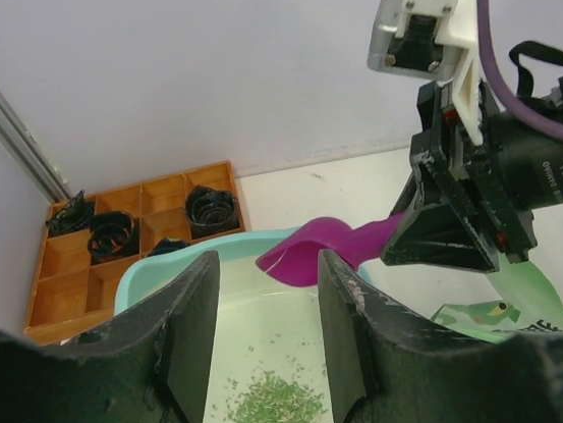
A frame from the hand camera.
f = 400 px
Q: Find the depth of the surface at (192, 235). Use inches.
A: 25.2 inches
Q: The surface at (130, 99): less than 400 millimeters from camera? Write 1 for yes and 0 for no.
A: 0
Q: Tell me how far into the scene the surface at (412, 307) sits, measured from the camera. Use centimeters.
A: 57.3 centimeters
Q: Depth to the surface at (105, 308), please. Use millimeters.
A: 610 millimeters
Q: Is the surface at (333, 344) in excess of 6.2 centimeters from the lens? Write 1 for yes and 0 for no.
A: 1
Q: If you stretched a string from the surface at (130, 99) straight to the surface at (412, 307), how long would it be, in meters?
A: 0.539 meters
